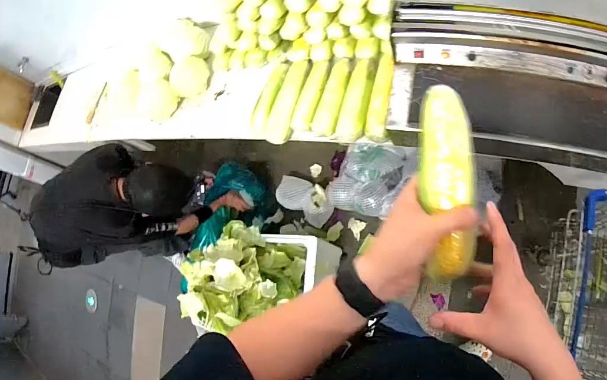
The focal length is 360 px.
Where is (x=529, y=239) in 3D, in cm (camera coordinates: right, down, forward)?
(89.7, 18.8, 122.3)

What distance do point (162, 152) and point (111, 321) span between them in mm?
1463

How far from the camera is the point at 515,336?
26.8 cm

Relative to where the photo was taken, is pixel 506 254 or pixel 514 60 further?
pixel 514 60

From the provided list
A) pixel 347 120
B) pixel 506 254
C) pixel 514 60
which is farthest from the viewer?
pixel 347 120

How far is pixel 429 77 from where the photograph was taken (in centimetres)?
63.8

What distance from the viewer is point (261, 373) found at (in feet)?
1.136

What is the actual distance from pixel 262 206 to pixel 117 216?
763 mm

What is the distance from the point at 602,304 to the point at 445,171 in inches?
31.79

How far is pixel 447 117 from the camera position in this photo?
324mm

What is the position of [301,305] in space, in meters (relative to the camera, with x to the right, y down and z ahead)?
(-0.004, 0.120, 0.366)

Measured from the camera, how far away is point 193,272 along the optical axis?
4.012ft

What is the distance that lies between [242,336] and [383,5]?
25.95 inches

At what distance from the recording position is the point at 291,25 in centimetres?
81.4

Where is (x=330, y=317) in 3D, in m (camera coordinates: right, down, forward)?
(0.026, 0.133, 0.359)

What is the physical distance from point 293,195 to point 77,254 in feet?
3.261

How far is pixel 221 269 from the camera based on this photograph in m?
1.179

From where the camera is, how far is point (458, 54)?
2.032 feet

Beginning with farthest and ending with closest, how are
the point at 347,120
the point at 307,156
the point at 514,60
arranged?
the point at 307,156 → the point at 347,120 → the point at 514,60

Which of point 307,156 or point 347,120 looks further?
point 307,156

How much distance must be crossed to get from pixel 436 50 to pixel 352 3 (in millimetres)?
204

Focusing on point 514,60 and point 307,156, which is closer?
point 514,60

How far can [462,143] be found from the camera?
323mm
